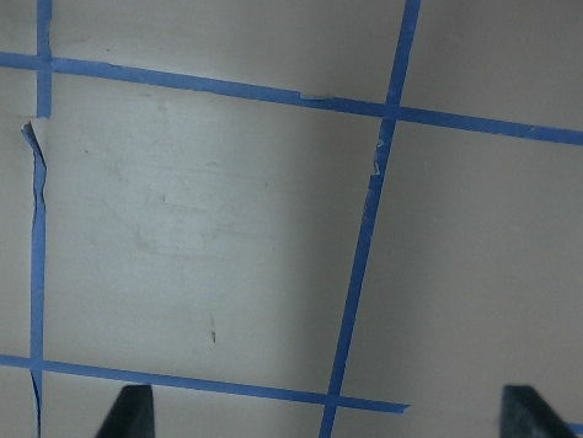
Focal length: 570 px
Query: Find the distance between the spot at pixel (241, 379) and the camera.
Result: 46.9 centimetres.
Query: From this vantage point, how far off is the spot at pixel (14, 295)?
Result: 44.0 centimetres.
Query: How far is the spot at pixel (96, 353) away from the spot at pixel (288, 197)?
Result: 20.1 centimetres.
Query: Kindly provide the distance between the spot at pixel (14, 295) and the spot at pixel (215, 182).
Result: 18.3 centimetres.
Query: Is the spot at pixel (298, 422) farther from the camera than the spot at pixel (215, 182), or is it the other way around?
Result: The spot at pixel (298, 422).
